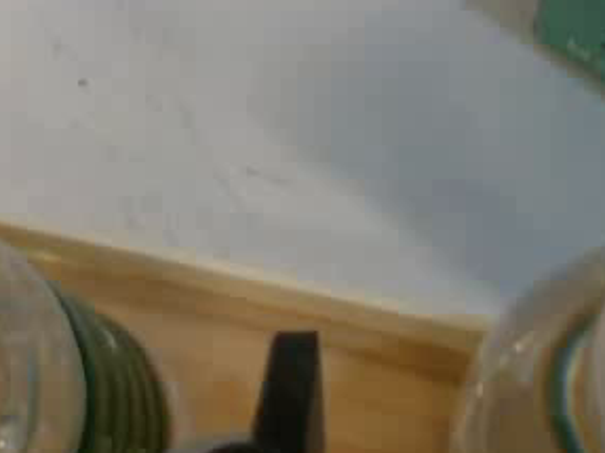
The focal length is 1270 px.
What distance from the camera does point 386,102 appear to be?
33.5 centimetres

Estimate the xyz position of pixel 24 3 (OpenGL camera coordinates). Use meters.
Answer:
(-0.077, 0.062, -0.356)

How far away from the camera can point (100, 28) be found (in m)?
0.351

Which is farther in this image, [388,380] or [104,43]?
[104,43]

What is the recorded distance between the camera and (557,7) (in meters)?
0.306

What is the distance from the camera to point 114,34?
1.149 ft

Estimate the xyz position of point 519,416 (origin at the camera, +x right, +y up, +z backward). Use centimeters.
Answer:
(2.7, -2.4, -15.9)

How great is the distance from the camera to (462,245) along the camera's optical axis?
1.057ft

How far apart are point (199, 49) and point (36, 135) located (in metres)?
0.049

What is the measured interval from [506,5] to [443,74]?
26 mm

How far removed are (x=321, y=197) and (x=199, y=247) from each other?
0.034 metres

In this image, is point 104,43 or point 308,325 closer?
point 308,325

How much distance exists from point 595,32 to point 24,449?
17.5cm

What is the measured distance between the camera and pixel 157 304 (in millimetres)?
327

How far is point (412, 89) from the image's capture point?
0.335 m

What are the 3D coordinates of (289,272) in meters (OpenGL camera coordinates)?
(-0.003, -0.012, -0.327)

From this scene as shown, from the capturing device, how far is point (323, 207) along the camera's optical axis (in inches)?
12.98

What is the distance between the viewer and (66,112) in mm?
346

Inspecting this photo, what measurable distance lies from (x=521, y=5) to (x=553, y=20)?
0.082ft

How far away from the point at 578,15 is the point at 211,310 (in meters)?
0.117
